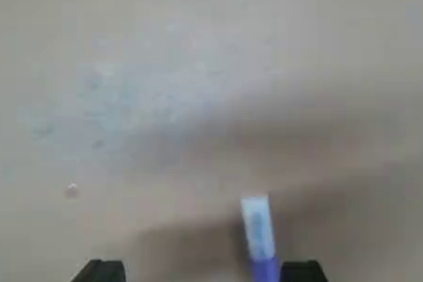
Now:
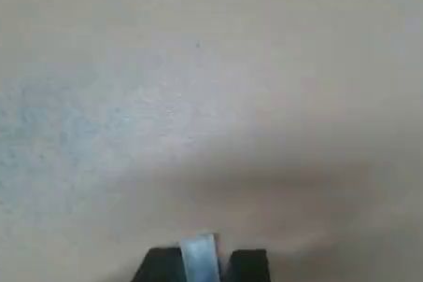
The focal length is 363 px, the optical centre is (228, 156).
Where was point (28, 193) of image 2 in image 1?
[124, 151]
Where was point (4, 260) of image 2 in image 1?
[104, 203]
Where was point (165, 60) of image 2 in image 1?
[240, 48]
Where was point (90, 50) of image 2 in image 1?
[178, 37]
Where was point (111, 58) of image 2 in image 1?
[195, 44]
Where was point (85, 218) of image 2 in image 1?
[169, 173]
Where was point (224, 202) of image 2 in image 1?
[280, 166]
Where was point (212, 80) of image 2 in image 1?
[277, 68]
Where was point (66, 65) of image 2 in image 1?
[158, 49]
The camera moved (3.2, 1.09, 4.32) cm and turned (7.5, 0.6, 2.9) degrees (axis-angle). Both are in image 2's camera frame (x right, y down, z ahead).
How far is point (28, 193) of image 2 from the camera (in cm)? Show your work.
Match in image 1: (124, 151)
Lens distortion: small
Without the rotation = (124, 151) rotated by (-7.5, -0.6, -2.9) degrees = (120, 204)
Disparity in x = 120 − 28 = 92 px
Pixels from centre = 120 − 228 = -108 px
Depth = (focal length × move right − pixels from centre × move ahead) ÷ disparity = (363 × 3.2 − (-108) × 4.32) ÷ 92 = (1161.6 − (-466.56)) ÷ 92 = 1628.16 ÷ 92 = 17.7 cm
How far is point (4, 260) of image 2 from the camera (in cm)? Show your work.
Match in image 1: (104, 203)
Lens distortion: small
Without the rotation = (104, 203) rotated by (-7.5, -0.6, -2.9) degrees = (100, 259)
Disparity in x = 100 − 4 = 96 px
Pixels from centre = 100 − 228 = -128 px
Depth = (focal length × move right − pixels from centre × move ahead) ÷ disparity = (363 × 3.2 − (-128) × 4.32) ÷ 96 = (1161.6 − (-552.96)) ÷ 96 = 1714.56 ÷ 96 = 17.9 cm
